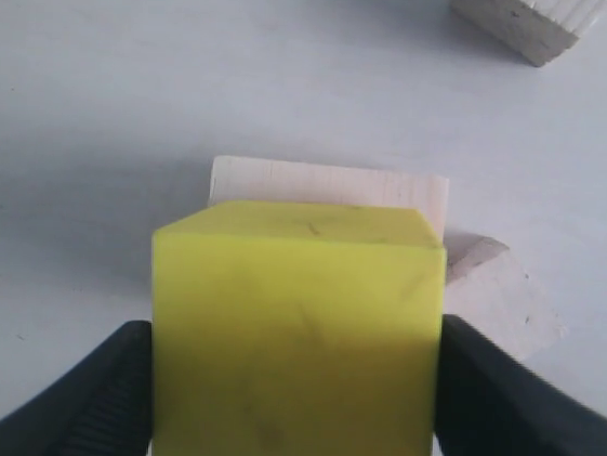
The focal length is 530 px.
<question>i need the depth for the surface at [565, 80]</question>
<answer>9.3 inches</answer>
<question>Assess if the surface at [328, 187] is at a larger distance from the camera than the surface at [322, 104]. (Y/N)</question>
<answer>N</answer>
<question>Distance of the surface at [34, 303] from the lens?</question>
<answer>11.1 inches</answer>
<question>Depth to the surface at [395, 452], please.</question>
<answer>2.8 inches</answer>
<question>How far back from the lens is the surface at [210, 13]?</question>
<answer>10.0 inches</answer>
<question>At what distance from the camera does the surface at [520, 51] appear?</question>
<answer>9.1 inches</answer>
